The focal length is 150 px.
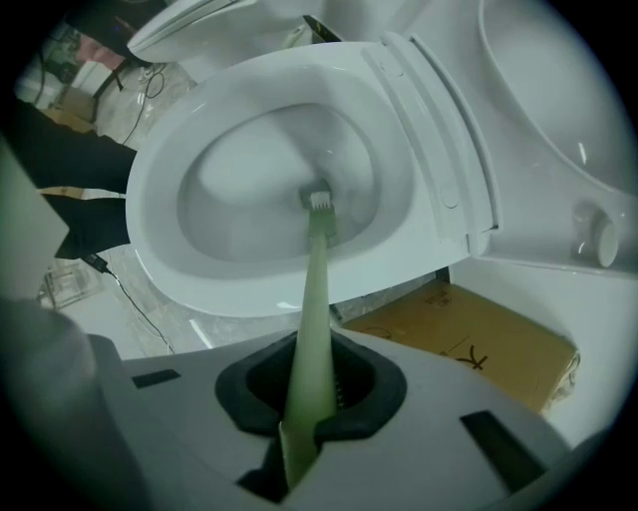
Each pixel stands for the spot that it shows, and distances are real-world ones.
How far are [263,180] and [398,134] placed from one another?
0.264 m

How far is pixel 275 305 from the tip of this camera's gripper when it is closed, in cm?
4.9

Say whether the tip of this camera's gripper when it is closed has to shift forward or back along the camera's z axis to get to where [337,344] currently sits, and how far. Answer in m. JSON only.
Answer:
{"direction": "back", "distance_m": 0.028}

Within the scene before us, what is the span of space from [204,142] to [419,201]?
11.75 inches

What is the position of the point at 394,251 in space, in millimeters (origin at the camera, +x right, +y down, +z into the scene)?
(78, 1, 143)

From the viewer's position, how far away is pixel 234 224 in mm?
284

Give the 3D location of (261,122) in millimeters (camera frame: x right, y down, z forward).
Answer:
(-101, -231, 213)

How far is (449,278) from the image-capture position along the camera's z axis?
1.680 ft

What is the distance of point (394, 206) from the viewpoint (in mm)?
170

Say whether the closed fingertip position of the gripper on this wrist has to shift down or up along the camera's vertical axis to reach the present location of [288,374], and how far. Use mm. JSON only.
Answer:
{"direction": "down", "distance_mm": 23}

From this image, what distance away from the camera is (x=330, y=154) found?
274 mm

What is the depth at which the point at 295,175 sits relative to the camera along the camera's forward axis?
0.321 metres

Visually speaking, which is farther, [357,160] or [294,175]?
[294,175]

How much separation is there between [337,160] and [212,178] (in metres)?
0.250

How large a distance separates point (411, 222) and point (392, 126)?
0.400ft

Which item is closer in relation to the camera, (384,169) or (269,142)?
(384,169)

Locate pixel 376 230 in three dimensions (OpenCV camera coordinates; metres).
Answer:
(0.071, -0.025, 0.175)

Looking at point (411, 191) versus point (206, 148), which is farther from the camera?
point (206, 148)

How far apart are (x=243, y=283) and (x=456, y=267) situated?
0.718m

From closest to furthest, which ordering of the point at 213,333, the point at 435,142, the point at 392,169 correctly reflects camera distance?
1. the point at 435,142
2. the point at 392,169
3. the point at 213,333

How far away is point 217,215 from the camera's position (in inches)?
10.38

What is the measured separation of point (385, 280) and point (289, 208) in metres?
0.290

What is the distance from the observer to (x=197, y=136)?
0.146 m

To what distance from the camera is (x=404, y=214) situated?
147 mm

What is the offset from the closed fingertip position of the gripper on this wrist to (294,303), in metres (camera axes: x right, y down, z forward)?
(-0.016, -0.001, 0.034)

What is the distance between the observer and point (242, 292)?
0.141 m

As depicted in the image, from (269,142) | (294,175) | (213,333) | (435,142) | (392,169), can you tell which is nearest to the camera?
(435,142)
